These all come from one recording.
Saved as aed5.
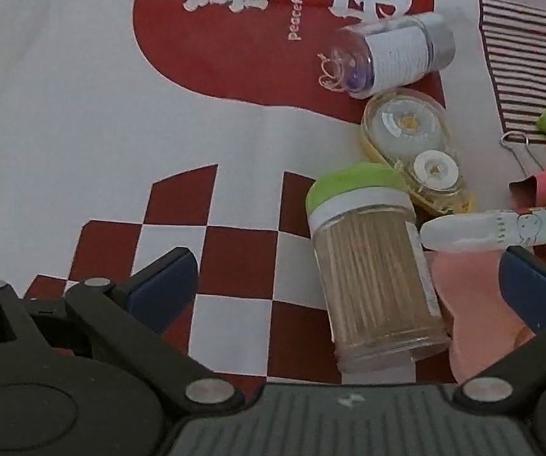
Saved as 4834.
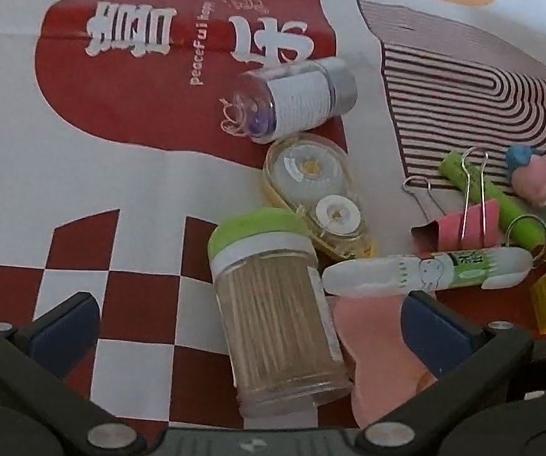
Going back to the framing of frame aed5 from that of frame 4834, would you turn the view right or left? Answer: Left.
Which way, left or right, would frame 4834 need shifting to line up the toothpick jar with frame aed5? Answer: Right.
